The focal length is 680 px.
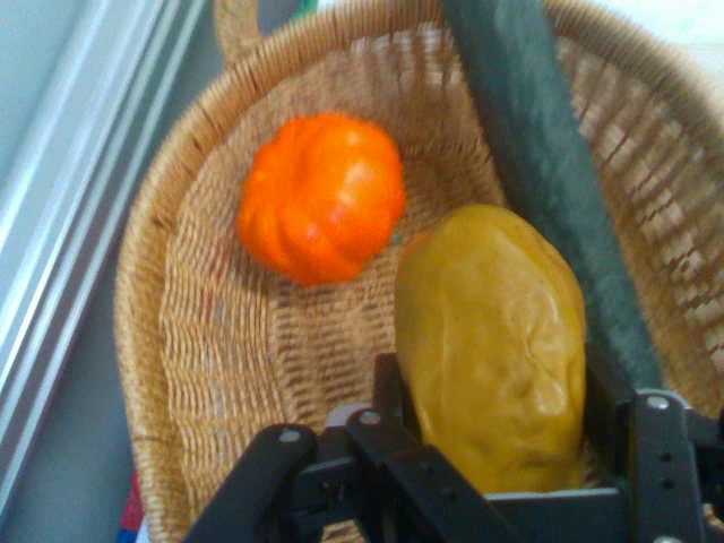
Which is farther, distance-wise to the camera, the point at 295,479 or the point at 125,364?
the point at 125,364

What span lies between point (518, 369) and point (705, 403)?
0.568ft

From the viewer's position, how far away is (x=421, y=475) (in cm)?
10.8

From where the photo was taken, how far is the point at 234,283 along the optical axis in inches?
12.92

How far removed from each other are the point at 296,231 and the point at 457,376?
6.05 inches

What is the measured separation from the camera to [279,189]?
0.996ft

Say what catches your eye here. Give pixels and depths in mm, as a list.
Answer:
- yellow vegetable (492,338): 155 mm
- orange pumpkin (321,195): 293 mm

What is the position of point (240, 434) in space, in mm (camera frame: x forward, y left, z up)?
(300, 53, -72)

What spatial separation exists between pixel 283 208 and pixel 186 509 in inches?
5.05

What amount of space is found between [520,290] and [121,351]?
17.3cm

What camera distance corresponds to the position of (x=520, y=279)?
6.30 inches

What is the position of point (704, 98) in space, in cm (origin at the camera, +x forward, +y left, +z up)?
(27.4, -13.5, 6.8)

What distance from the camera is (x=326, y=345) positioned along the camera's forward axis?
0.33 metres

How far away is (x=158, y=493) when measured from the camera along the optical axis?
25.3 cm

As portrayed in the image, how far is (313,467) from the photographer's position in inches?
5.03

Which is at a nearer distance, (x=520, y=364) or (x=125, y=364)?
(x=520, y=364)

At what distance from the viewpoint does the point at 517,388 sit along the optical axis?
15.0cm
